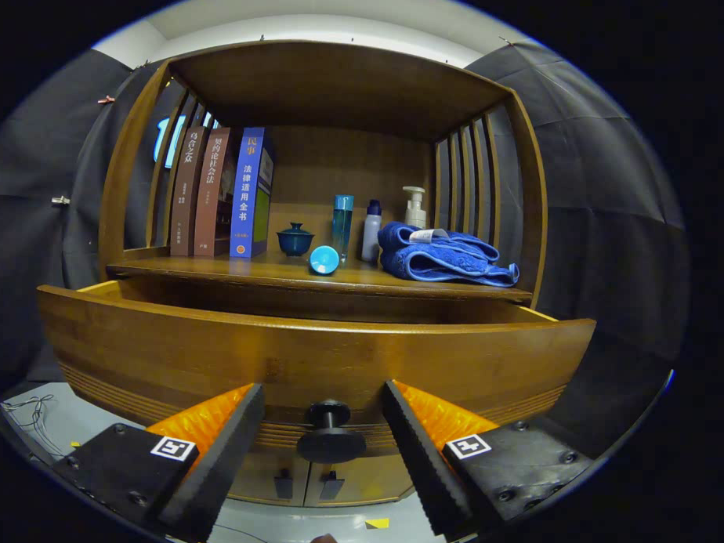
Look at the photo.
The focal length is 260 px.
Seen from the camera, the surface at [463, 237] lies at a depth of 33.6 cm.
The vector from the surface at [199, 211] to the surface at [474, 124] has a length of 54.8 cm.
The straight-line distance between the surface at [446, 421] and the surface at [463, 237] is 29.4 cm.
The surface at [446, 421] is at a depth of 9.2 cm.
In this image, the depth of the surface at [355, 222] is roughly 56.5 cm.
